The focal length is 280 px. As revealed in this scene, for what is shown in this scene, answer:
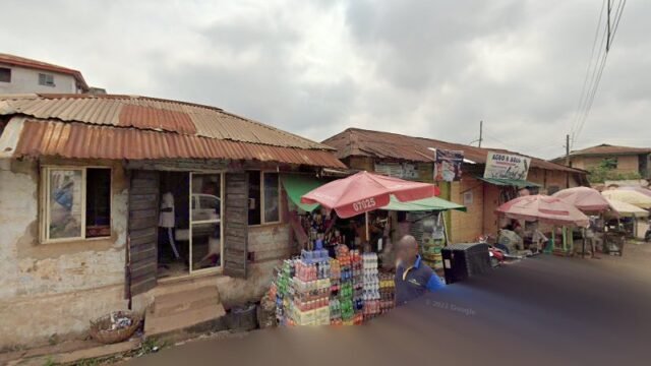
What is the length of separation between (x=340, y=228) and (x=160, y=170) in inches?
185

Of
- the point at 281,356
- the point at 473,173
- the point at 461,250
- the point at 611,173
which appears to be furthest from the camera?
the point at 611,173

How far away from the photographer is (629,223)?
16203 millimetres

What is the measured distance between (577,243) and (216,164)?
1648cm

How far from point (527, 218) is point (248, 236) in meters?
8.85

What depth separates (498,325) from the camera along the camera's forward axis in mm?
1238

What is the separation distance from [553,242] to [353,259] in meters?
10.5

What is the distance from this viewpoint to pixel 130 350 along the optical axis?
16.8 feet

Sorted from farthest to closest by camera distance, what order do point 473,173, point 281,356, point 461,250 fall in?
point 473,173 > point 461,250 > point 281,356

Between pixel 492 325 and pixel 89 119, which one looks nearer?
pixel 492 325

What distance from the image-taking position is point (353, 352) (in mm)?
1062

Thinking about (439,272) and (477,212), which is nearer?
(439,272)

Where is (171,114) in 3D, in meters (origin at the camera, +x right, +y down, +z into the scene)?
(-4.24, -1.89, 7.79)

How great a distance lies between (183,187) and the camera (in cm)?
921

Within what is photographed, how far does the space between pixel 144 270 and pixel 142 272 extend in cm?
5

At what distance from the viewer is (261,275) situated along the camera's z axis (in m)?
7.24

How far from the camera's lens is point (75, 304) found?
17.7ft

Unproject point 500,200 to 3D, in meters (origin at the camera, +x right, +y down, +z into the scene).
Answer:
(8.76, 0.89, 14.15)

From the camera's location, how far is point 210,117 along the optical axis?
339 inches

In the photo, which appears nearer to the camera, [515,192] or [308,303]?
[308,303]

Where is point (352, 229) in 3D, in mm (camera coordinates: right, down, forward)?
(773, 1327, 8125)

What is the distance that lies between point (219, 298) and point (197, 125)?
434 centimetres

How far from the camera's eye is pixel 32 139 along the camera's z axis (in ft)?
15.7
